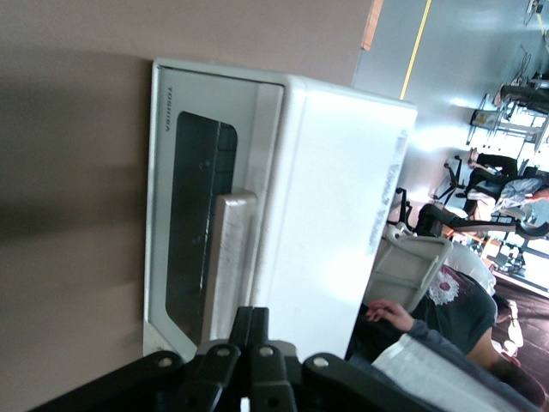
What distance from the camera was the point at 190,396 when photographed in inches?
3.11

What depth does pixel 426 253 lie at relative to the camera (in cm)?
138.2

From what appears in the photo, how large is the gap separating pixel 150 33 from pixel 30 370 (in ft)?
1.242

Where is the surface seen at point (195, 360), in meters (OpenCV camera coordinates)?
(-0.027, 0.049, 0.105)

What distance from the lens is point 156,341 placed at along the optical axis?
1.289 ft

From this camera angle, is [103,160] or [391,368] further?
[391,368]

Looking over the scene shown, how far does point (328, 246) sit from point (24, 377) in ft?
1.161

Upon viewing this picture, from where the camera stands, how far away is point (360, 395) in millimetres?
86

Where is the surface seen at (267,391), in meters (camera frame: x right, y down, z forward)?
(-0.003, 0.046, 0.081)

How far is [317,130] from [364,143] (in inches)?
2.75

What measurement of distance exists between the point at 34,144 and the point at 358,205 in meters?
0.297

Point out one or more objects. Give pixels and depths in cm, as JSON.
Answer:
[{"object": "oven door", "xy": [164, 154], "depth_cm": 33.3}]

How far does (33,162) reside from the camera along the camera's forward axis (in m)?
0.292

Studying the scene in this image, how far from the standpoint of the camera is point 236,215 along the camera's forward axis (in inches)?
8.87

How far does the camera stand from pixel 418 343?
0.950m

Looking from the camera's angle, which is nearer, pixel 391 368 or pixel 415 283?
pixel 391 368

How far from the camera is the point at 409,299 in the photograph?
1.273 meters

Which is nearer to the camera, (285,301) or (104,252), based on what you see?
(285,301)
